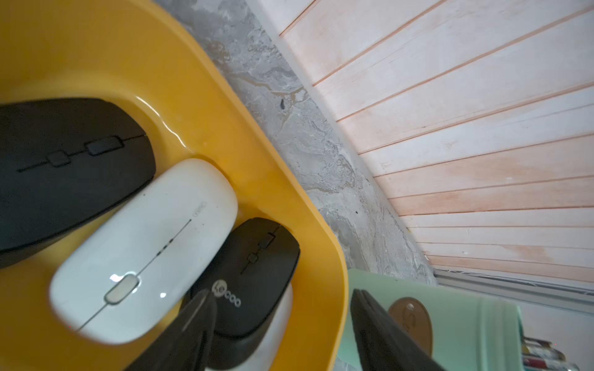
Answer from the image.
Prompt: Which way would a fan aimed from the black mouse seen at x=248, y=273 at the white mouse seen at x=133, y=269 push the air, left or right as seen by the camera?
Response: left

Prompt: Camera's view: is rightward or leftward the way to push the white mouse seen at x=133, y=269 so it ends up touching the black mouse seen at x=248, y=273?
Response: rightward

